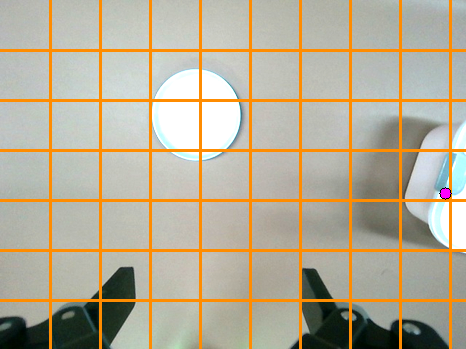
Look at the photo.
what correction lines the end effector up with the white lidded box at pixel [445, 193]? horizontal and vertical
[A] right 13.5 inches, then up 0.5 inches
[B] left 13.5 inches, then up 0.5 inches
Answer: [A] right 13.5 inches, then up 0.5 inches
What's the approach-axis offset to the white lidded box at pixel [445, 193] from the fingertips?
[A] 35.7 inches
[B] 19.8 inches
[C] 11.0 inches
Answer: [C] 11.0 inches
